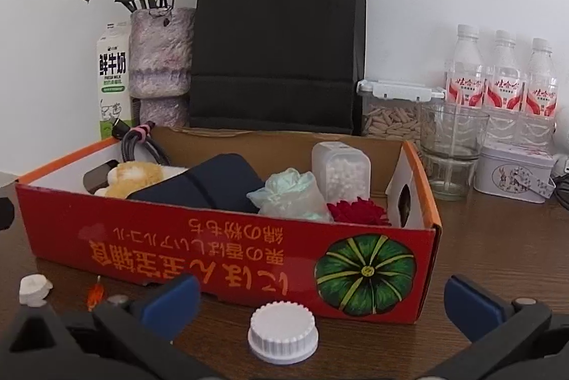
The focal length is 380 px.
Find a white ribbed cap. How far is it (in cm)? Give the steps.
Location: (282, 333)
Edge pixels: (247, 333), (318, 333)
Apparent size = 318 - 247 = 71 px
Physical size ~ 4.0 cm
Depth = focal length * physical size / apparent size = 380 * 4.0 / 71 = 21.4 cm
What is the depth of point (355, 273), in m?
0.216
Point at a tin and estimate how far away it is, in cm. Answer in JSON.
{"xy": [515, 172], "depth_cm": 44.9}
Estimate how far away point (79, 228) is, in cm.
23.4
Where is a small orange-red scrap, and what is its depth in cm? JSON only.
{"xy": [95, 292], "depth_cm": 21.4}
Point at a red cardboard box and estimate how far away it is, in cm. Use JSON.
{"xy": [231, 252], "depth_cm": 22.1}
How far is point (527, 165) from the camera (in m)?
0.441
